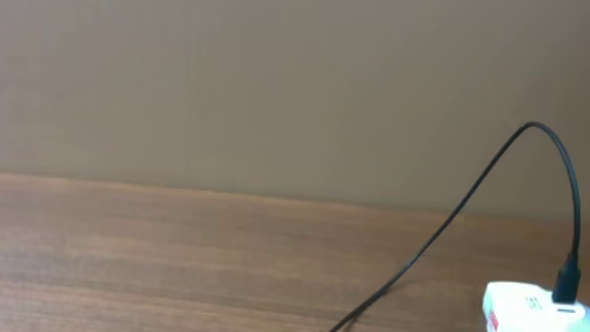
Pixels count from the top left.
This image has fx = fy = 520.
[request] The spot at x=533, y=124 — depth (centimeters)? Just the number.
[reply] 55.6
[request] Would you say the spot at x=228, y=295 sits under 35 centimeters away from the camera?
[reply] no
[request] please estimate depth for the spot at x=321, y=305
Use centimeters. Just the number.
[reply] 43.0
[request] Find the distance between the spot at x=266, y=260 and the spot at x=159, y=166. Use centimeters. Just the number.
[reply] 23.1
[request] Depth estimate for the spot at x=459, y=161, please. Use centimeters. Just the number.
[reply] 59.2
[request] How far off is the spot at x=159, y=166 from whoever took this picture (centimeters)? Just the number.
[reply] 65.5
